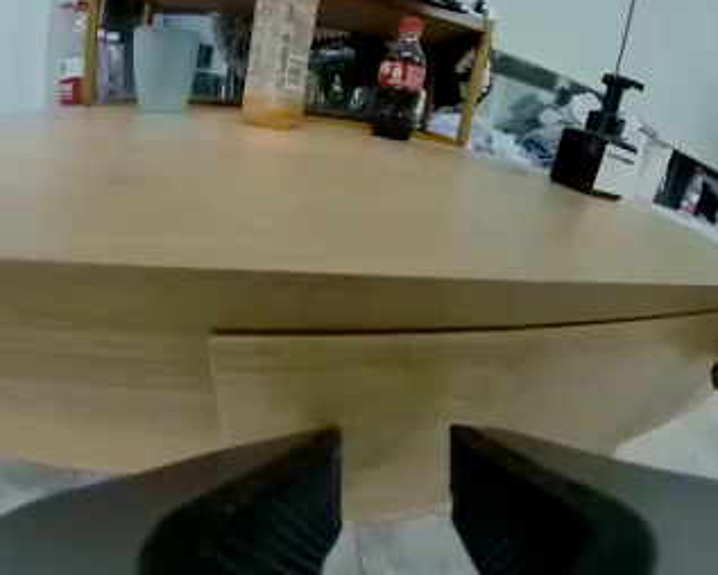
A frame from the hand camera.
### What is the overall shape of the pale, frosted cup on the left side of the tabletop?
A cylinder, slightly tapered

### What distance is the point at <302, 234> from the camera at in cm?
Its depth is about 9.9 centimetres.

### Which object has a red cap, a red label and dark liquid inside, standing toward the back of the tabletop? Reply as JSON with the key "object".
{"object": "bottle"}

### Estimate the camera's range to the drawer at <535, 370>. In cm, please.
Roughly 11.1 centimetres.

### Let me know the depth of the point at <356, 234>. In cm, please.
Approximately 9.8 centimetres.

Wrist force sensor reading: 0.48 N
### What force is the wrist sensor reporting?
The wrist sensor is reporting a force of 0.48 N.

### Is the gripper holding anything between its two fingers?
No, there is nothing held between the gripper's fingers.

